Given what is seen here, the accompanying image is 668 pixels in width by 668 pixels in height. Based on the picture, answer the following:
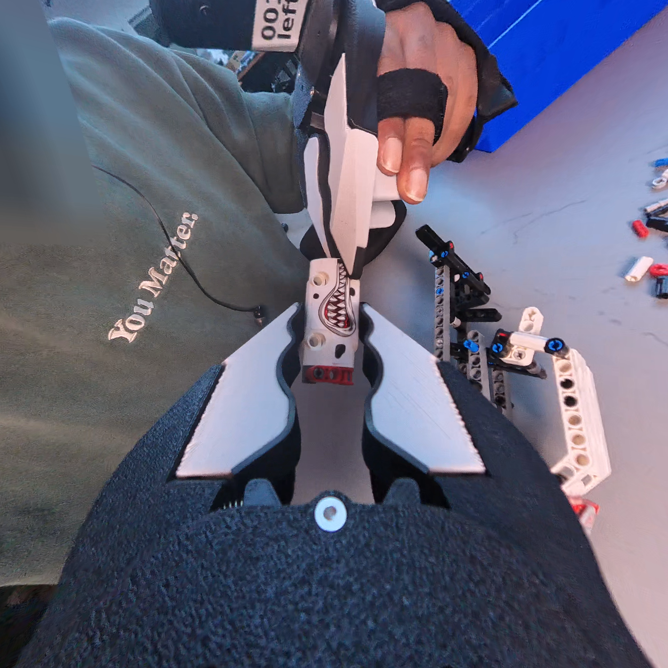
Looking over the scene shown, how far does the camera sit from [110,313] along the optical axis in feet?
0.685

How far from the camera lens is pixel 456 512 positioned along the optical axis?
0.182ft

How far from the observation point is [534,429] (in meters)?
0.184

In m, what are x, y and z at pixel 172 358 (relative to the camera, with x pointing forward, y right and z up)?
(0.240, -0.138, -0.021)

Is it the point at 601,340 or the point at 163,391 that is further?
the point at 163,391

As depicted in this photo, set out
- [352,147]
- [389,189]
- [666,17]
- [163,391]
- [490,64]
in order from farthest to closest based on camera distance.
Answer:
1. [666,17]
2. [163,391]
3. [490,64]
4. [389,189]
5. [352,147]

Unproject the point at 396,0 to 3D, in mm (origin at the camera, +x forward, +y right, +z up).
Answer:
(149, 33, 177)

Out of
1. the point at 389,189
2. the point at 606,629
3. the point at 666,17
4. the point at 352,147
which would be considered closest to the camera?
the point at 606,629

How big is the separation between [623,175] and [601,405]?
0.202 meters

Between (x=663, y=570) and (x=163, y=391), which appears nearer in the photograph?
(x=663, y=570)

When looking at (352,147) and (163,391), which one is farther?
(163,391)

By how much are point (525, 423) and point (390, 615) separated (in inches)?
7.59

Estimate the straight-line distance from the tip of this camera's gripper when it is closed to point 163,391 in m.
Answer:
0.172

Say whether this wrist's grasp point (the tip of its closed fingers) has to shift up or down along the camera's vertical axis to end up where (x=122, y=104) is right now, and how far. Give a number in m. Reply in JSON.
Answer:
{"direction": "up", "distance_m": 0.186}

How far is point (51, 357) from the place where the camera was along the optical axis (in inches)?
7.27

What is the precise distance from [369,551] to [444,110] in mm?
192

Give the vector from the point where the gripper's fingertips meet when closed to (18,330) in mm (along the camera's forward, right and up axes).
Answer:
(22, -196, -12)

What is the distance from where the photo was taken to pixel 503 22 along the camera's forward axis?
40.6 centimetres

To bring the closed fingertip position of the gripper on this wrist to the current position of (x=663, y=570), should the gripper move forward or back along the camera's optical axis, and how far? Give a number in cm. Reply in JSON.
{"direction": "back", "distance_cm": 2.2}

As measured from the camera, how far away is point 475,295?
191 mm

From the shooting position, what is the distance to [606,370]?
17.8 centimetres

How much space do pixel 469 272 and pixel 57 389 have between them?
0.290m

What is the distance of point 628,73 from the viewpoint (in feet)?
0.920

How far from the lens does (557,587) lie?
46mm

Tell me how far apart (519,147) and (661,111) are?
107 millimetres

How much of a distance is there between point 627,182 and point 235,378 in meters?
0.335

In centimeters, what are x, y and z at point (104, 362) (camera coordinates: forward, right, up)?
(20.4, -16.7, -2.1)
